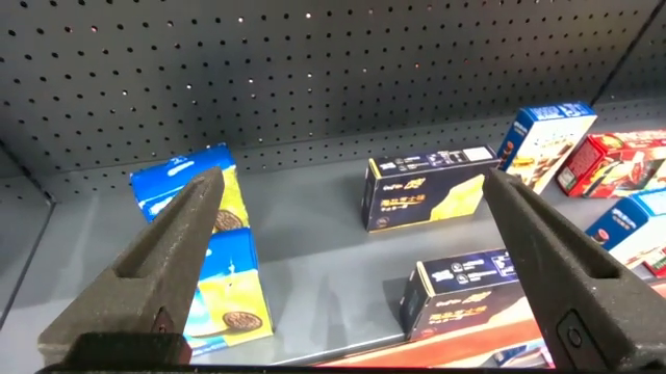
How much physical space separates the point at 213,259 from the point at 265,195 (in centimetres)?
24.7

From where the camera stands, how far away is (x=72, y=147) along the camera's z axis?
434 millimetres

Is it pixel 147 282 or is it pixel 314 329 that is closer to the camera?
pixel 147 282

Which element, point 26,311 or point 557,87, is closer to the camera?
point 26,311

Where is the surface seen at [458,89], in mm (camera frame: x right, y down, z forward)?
(192, -140, 501)

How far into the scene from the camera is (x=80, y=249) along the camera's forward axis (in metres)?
0.414

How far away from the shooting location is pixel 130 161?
47.1cm

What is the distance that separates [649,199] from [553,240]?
314mm

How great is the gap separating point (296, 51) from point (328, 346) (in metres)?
0.338

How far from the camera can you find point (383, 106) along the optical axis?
49.6cm

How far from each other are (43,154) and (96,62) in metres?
0.154

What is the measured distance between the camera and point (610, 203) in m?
0.504

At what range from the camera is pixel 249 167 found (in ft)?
1.743

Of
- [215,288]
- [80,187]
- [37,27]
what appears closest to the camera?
[215,288]

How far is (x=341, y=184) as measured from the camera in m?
0.523

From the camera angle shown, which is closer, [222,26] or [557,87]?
[222,26]

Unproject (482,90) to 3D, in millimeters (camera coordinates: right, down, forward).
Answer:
(233, -142, 513)

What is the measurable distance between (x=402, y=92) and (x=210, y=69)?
258 mm

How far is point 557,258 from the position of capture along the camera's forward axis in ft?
0.274

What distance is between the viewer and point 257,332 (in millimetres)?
337

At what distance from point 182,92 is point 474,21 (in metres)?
0.375

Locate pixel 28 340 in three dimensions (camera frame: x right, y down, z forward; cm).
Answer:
(-30.4, 15.9, 34.4)

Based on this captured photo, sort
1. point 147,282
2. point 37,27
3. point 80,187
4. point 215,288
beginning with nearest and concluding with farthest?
1. point 147,282
2. point 215,288
3. point 37,27
4. point 80,187
